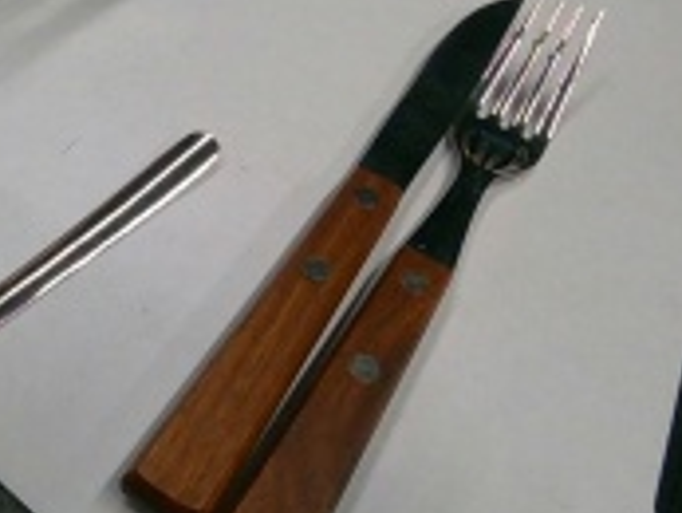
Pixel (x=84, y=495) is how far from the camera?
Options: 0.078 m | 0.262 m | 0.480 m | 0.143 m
0.143 m
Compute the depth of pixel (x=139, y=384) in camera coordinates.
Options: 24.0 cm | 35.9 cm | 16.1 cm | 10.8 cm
16.1 cm
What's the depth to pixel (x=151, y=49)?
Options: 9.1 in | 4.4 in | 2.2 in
9.1 in
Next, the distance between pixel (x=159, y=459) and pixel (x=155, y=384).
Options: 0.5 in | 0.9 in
0.9 in
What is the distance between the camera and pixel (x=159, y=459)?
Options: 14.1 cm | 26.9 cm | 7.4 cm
14.1 cm
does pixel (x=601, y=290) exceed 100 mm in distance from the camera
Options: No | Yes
Yes
